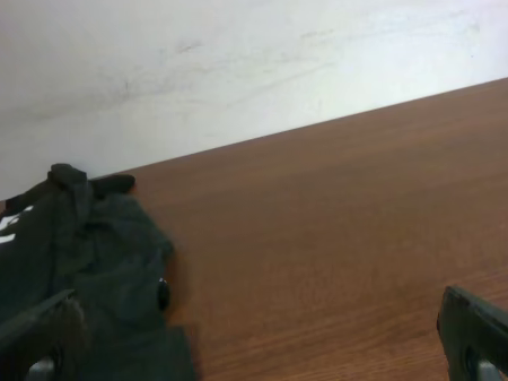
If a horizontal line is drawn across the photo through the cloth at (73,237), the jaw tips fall below it.
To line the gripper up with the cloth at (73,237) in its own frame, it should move 225 mm to the left and 181 mm down.
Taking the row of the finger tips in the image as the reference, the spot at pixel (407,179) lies above it.
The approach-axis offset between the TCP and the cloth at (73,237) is 285 mm.
